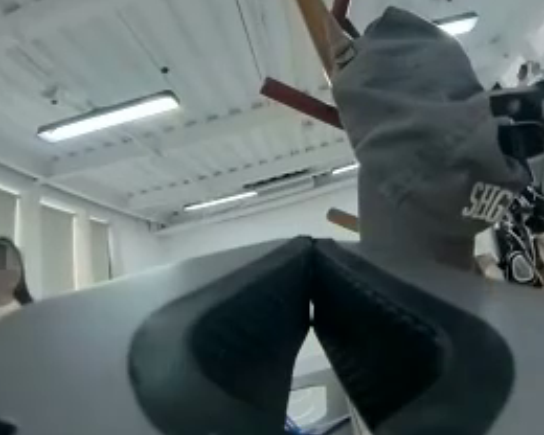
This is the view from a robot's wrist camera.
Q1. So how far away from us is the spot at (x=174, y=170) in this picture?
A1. About 4.09 meters

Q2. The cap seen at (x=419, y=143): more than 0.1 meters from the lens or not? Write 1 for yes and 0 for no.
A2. 1

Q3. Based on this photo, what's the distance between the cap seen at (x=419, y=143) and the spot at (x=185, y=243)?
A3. About 5.33 meters

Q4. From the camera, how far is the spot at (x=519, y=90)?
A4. About 0.20 meters

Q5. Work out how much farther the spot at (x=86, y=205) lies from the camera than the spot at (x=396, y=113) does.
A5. About 3.94 meters

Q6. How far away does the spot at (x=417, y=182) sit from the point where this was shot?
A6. About 0.18 meters

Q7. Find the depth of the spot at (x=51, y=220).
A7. About 3.53 meters

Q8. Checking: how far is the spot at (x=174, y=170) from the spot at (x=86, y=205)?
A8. About 1.32 meters

